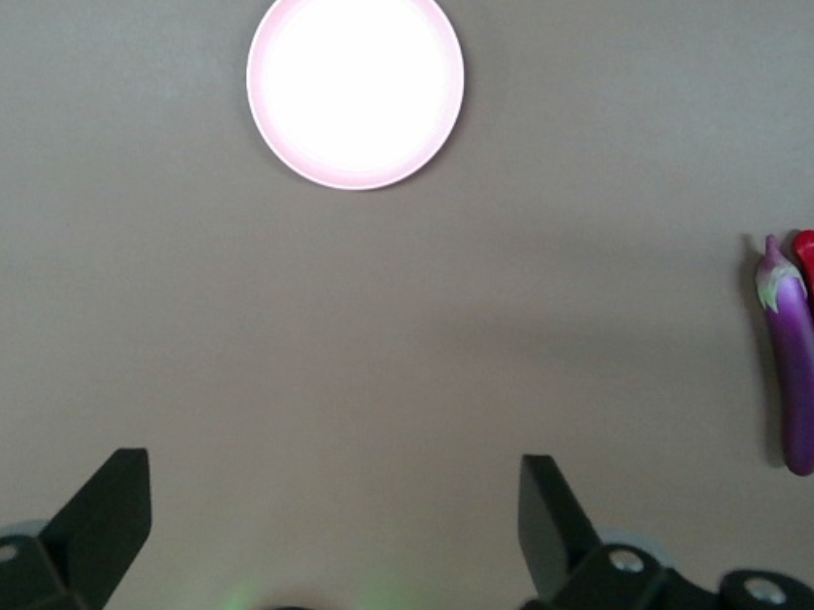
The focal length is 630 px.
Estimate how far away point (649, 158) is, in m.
0.600
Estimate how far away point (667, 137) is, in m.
0.595
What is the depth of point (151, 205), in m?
0.625
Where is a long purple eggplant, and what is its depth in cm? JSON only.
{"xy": [808, 416], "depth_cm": 60.9}
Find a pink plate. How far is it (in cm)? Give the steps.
Pixel: (354, 64)
Endpoints: (247, 77), (462, 77)
Apparent size = 462 − 247 = 215 px
Actual size ≈ 19.7 cm
Depth = focal length × actual size / apparent size = 630 × 19.7 / 215 = 57.7 cm
